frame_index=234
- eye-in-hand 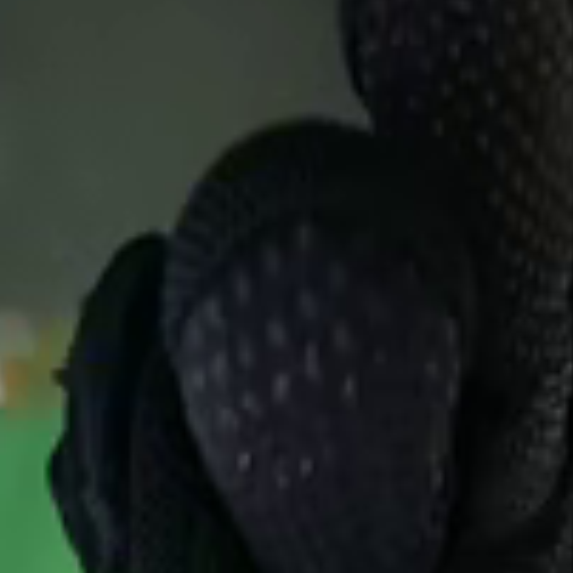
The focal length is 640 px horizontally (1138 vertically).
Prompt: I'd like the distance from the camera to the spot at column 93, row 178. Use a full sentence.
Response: Along the camera's viewing axis, the spot at column 93, row 178 is 23.5 cm out.

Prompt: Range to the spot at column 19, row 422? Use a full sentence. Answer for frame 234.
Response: The spot at column 19, row 422 has a depth from the camera of 138.0 cm.

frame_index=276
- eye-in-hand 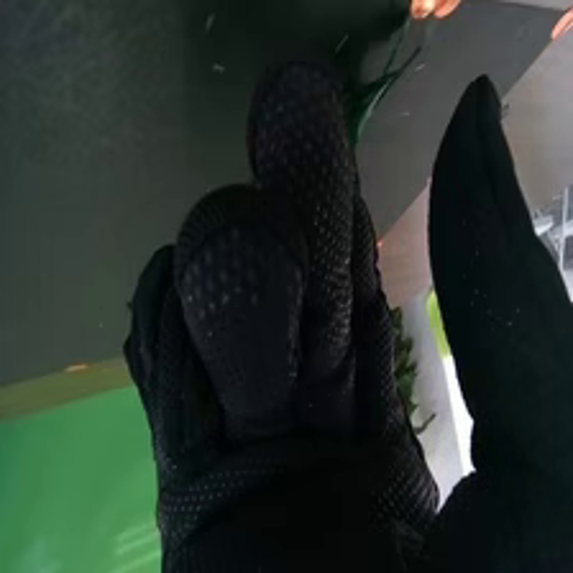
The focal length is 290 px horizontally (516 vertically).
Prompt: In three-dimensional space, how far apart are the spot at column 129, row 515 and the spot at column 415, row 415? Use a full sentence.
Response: The vector from the spot at column 129, row 515 to the spot at column 415, row 415 has a length of 258.1 cm.

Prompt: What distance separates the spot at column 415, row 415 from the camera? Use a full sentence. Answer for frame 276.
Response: The depth of the spot at column 415, row 415 is 286.5 cm.

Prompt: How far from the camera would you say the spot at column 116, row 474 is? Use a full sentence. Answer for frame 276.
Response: The spot at column 116, row 474 lies at roughly 111.4 cm from the camera.

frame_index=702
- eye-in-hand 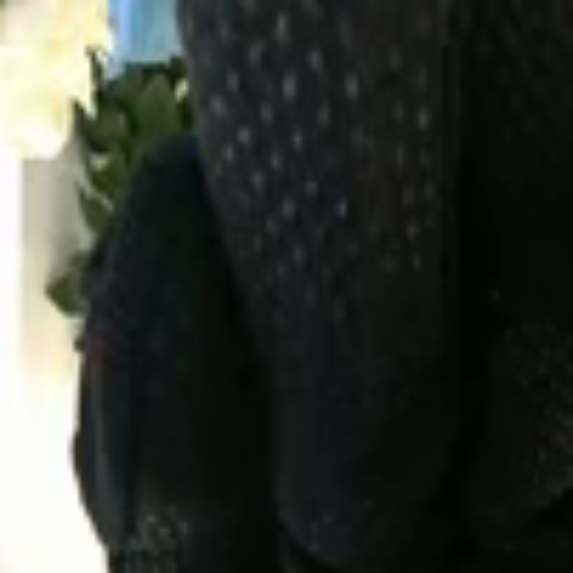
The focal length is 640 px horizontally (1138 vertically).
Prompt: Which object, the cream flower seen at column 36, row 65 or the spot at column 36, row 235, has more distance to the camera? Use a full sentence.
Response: Between the cream flower seen at column 36, row 65 and the spot at column 36, row 235, the one lying at greater depth is the spot at column 36, row 235.

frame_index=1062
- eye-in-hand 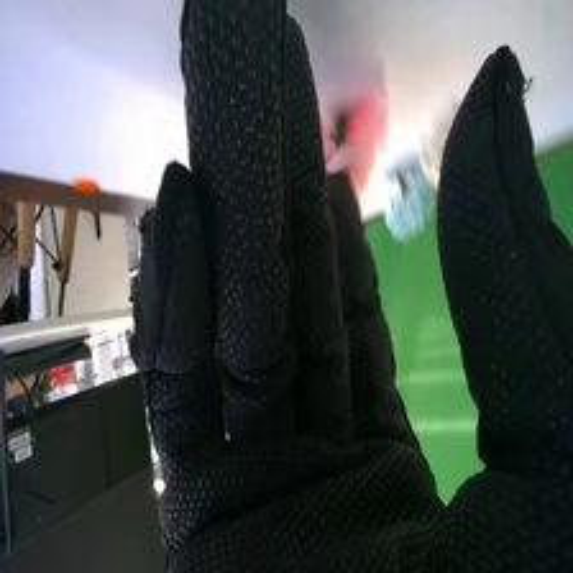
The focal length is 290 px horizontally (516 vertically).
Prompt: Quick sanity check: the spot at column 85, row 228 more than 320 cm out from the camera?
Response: nope

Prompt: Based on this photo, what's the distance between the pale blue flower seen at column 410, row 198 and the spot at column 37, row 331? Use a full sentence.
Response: Going straight from the pale blue flower seen at column 410, row 198 to the spot at column 37, row 331 covers 62.9 cm.

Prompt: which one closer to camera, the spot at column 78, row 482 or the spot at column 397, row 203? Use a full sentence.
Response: Between the spot at column 78, row 482 and the spot at column 397, row 203, the lens is nearest to the spot at column 397, row 203.

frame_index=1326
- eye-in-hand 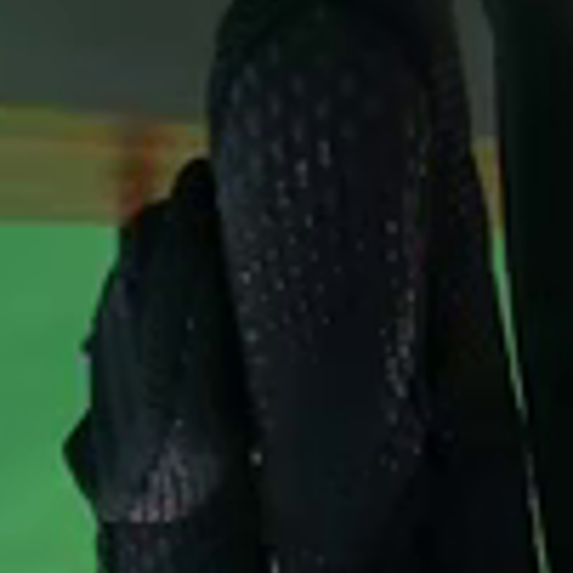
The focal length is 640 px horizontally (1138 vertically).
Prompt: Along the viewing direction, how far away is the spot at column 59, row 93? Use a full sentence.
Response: The spot at column 59, row 93 appears at a camera distance of 28.2 cm.

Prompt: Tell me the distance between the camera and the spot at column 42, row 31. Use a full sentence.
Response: Looking through the camera, the spot at column 42, row 31 is about 24.5 cm away.

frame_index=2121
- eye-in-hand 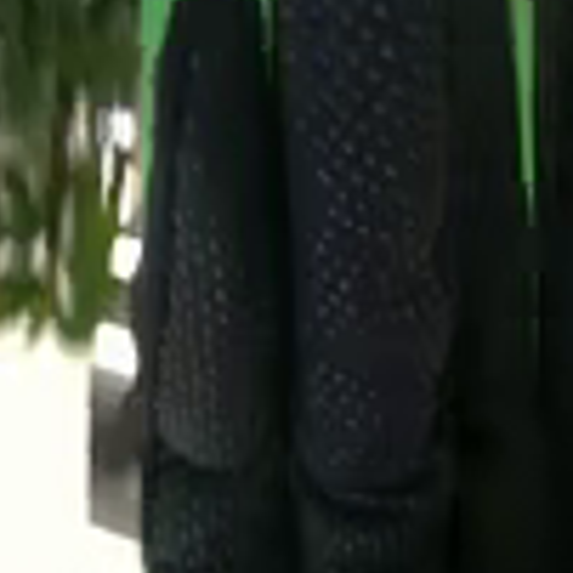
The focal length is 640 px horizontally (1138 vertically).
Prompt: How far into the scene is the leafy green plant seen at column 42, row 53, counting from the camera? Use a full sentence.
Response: The estimated depth of the leafy green plant seen at column 42, row 53 from the camera is 279.7 cm.

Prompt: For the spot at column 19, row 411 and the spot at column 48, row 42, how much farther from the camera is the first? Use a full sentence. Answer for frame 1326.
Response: The spot at column 19, row 411 is more remote from the camera than the spot at column 48, row 42 by 94.4 cm.

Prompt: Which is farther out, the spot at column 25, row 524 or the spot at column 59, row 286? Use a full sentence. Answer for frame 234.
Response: Between the spot at column 25, row 524 and the spot at column 59, row 286, the one lying at greater depth is the spot at column 25, row 524.

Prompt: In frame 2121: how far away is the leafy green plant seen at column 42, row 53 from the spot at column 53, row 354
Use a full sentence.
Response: The actual distance between the spot at column 53, row 354 and the leafy green plant seen at column 42, row 53 is close to 97.2 cm.

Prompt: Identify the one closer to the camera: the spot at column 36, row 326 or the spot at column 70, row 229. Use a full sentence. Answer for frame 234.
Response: The spot at column 36, row 326 and the spot at column 70, row 229 differ in depth, and the closer of them is the spot at column 70, row 229.

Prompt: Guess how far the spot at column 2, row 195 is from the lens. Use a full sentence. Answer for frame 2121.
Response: The spot at column 2, row 195 lies at roughly 287.9 cm from the camera.

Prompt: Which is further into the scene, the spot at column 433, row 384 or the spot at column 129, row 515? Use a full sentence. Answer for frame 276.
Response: Of the spot at column 433, row 384 and the spot at column 129, row 515, the camera is farther from the spot at column 433, row 384.

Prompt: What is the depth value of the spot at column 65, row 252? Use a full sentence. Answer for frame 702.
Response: The photo places the spot at column 65, row 252 at a depth of 310.3 cm.

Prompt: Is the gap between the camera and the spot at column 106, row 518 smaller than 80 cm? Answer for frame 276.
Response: nope

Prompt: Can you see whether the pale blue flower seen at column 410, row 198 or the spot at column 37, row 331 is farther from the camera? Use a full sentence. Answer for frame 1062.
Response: Depth comparison of the pale blue flower seen at column 410, row 198 and the spot at column 37, row 331: the farther is the spot at column 37, row 331.

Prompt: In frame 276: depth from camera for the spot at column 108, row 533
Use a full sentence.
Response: Looking through the camera, the spot at column 108, row 533 is about 108.3 cm away.

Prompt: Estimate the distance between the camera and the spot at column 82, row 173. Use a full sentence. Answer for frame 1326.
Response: The spot at column 82, row 173 lies at roughly 35.3 cm from the camera.

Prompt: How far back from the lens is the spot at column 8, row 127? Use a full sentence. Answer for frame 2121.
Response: The distance between the lens and the spot at column 8, row 127 is 287.7 cm.

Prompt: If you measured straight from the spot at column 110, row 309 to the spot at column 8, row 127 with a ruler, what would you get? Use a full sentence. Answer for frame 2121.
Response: A string stretched from the spot at column 110, row 309 to the spot at column 8, row 127 would measure 57.1 cm.

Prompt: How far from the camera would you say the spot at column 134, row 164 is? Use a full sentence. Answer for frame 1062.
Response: The estimated depth of the spot at column 134, row 164 from the camera is 16.0 cm.

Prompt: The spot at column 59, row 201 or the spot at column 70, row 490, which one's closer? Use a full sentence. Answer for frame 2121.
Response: Measured from the camera, the closer of the spot at column 70, row 490 and the spot at column 59, row 201 is the spot at column 59, row 201.

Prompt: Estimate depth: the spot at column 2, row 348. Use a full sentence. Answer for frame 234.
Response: The depth of the spot at column 2, row 348 is 34.9 cm.

